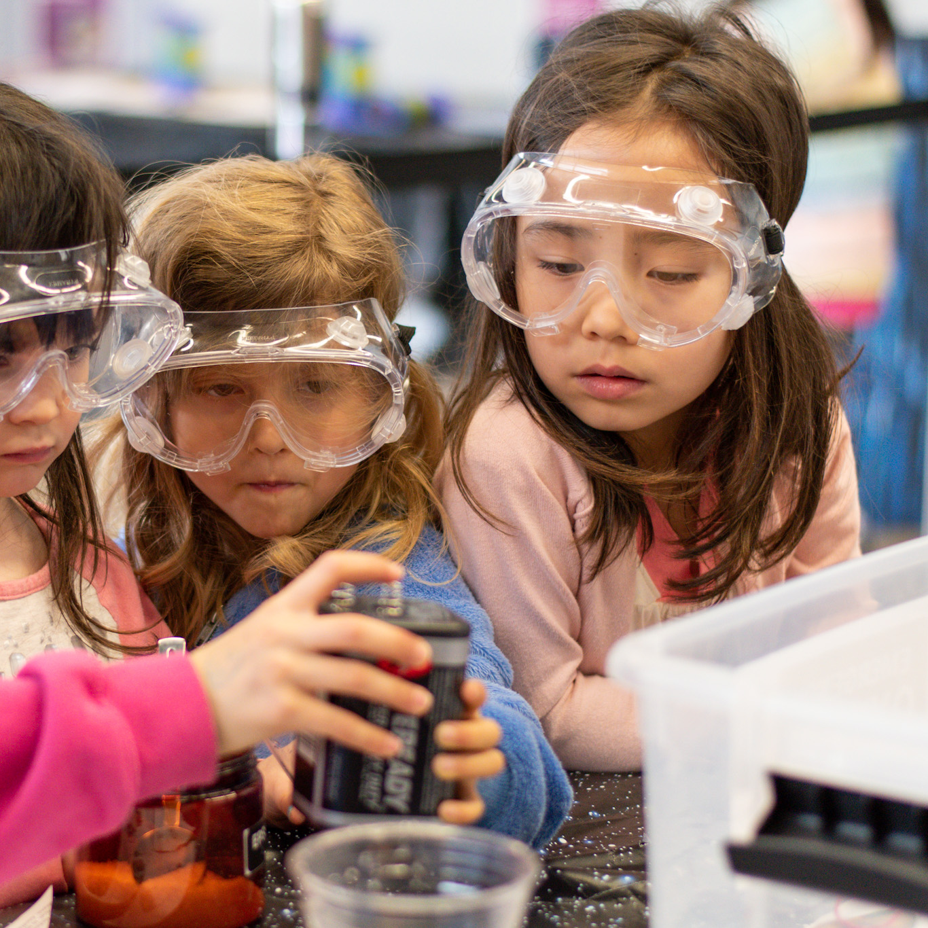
Which of these is closer to the viewer: the pink raglan sweatshirt located at <558, 573> or the clear safety goggles located at <7, 326>? Reply in plain English.
The clear safety goggles is the nearer one.
Which one is farther, camera-wise: pixel <365, 742> or the girl with blonde hair located at <303, 439>? Reply in plain English.
The girl with blonde hair located at <303, 439> is farther.
Give an estimate of the distance between the girl with blonde hair located at <303, 439> and the clear safety goggles located at <7, 326>. Reply in plain English.
Looks like 22.8 cm.
Report the point-to-point distance between pixel <647, 602> and the pink raglan sweatshirt located at <558, 573>. Reply in plain English.
It comes to 6.6 cm.
